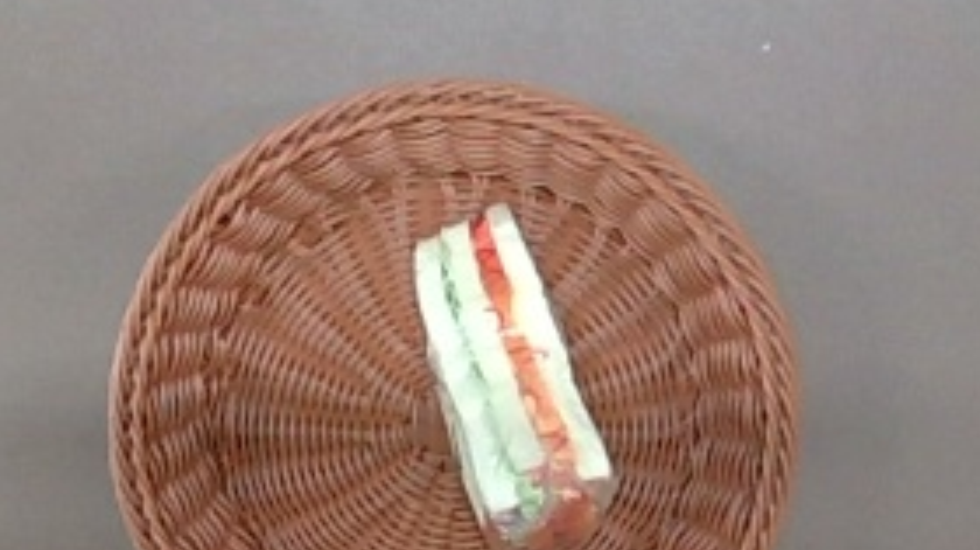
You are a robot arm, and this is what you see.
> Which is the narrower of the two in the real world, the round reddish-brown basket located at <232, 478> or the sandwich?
the sandwich
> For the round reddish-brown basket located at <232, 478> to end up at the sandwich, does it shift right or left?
right
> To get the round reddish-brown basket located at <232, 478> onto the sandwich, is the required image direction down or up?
up
